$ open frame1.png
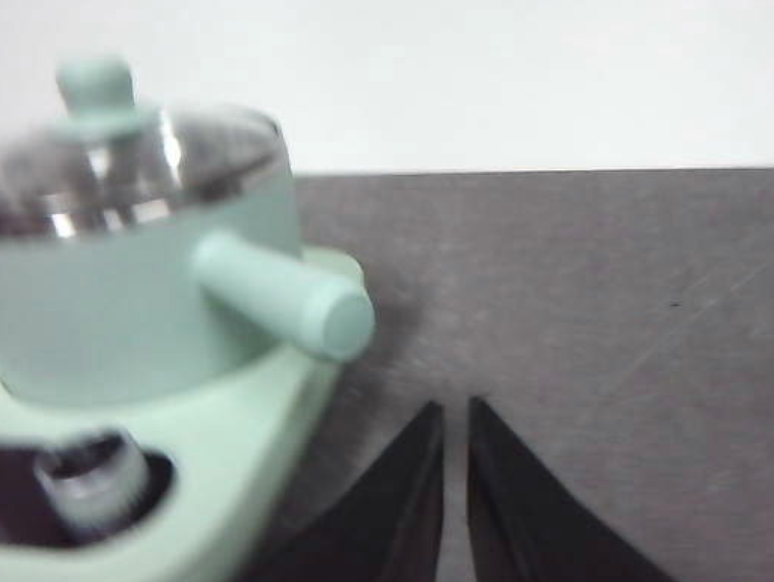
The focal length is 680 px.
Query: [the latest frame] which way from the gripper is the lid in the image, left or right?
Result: left
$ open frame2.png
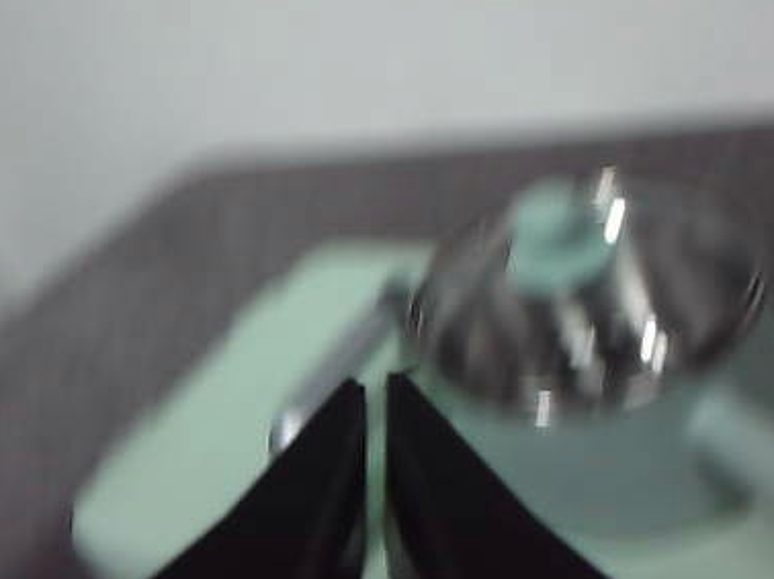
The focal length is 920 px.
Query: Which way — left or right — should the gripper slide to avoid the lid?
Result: left
